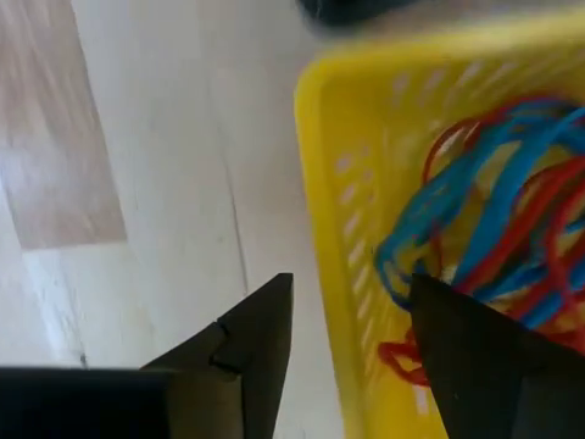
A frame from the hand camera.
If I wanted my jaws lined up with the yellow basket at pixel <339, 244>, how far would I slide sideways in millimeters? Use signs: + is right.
-6
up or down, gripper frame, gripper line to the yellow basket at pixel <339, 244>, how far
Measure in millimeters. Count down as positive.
-23
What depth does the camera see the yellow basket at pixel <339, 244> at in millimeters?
80
